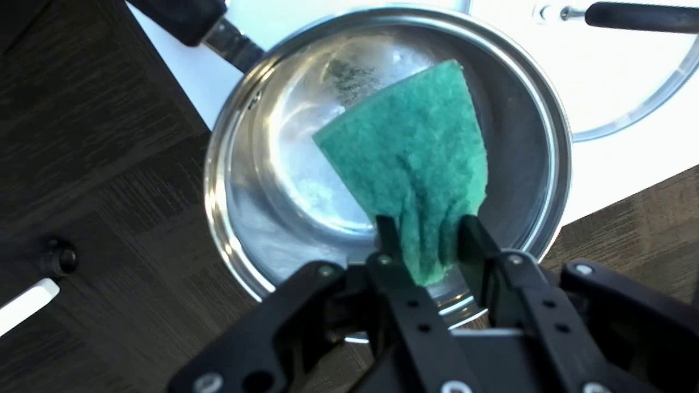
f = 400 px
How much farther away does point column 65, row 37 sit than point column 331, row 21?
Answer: Roughly 23.8 inches
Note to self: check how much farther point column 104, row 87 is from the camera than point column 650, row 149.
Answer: Roughly 20.1 inches
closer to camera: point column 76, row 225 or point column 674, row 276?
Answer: Point column 76, row 225
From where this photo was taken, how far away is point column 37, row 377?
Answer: Roughly 44.2 inches
